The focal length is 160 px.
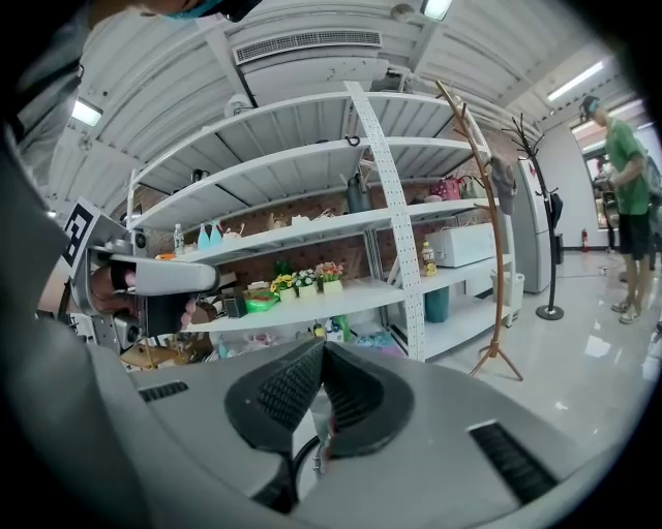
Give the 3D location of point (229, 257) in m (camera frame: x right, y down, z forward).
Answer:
(-0.849, -0.071, 1.218)

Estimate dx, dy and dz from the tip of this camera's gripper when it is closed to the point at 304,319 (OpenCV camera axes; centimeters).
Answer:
(-11.3, 22.0, 66.3)

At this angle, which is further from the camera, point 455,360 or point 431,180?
point 431,180

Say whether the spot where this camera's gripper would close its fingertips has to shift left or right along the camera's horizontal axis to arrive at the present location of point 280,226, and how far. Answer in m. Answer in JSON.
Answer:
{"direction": "left", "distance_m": 0.314}

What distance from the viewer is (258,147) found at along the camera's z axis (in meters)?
1.057

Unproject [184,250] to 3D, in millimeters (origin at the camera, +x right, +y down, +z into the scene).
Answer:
(-940, -102, 817)

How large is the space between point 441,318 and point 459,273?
1.416ft

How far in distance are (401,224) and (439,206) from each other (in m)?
0.277

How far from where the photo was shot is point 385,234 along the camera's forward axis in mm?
1385

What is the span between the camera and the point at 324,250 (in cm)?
139.7

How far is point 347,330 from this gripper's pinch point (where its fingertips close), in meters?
1.149

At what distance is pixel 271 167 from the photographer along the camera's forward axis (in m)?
0.814

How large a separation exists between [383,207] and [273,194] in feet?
3.234

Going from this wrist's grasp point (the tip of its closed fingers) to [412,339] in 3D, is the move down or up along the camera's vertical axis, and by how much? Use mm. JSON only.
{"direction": "down", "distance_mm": 361}

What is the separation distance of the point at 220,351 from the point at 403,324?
1.486 meters

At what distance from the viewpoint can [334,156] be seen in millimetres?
815

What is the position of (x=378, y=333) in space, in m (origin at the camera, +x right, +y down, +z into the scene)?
(0.350, 0.474, 1.030)

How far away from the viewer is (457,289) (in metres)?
1.414

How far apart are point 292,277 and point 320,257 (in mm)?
433

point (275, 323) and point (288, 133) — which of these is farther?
point (288, 133)

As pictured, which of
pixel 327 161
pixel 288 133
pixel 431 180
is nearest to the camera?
pixel 327 161

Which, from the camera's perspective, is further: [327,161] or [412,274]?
[327,161]

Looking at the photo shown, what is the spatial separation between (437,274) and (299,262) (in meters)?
1.085

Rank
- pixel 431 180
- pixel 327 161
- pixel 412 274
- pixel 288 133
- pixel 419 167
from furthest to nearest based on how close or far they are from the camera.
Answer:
1. pixel 431 180
2. pixel 419 167
3. pixel 288 133
4. pixel 327 161
5. pixel 412 274

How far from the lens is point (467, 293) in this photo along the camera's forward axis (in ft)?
4.473

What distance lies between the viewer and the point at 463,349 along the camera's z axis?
0.865 m

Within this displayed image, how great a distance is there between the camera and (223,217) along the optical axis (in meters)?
1.295
